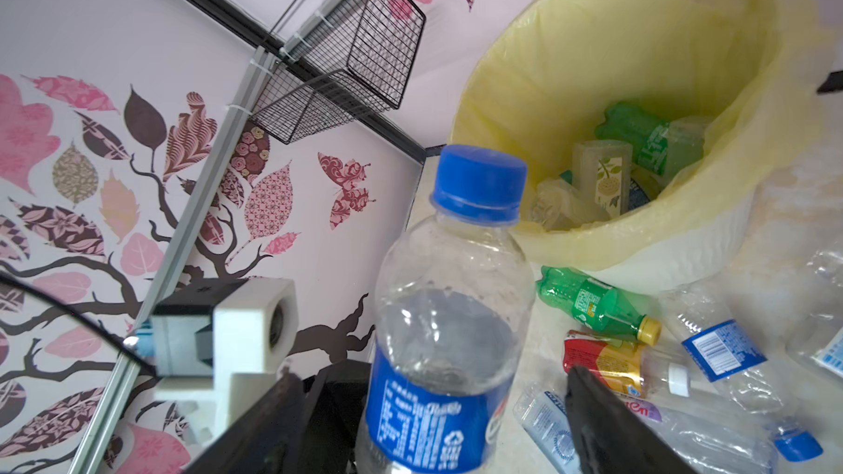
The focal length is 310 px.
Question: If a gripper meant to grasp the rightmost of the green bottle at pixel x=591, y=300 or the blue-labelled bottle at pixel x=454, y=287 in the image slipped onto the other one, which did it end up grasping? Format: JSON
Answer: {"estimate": "the blue-labelled bottle"}

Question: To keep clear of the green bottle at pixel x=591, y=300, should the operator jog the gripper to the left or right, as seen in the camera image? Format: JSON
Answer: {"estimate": "left"}

